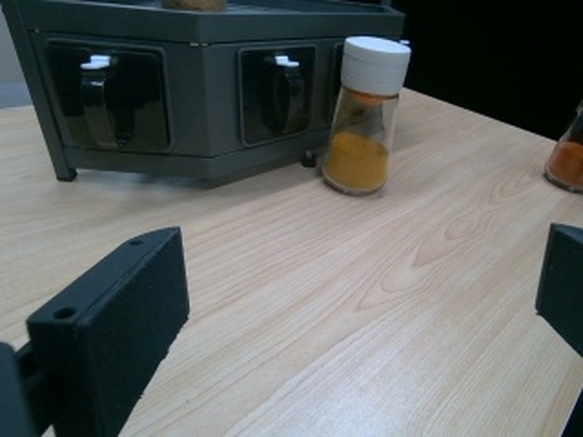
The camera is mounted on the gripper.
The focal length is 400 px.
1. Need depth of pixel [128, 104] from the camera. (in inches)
13.0 inches.
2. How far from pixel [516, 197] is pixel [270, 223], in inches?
11.6 inches.
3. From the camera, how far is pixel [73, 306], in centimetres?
6.4 centimetres.
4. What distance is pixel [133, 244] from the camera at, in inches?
3.5 inches.
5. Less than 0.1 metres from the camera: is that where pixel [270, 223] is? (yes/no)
No.
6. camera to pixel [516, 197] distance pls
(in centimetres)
44.2 centimetres.
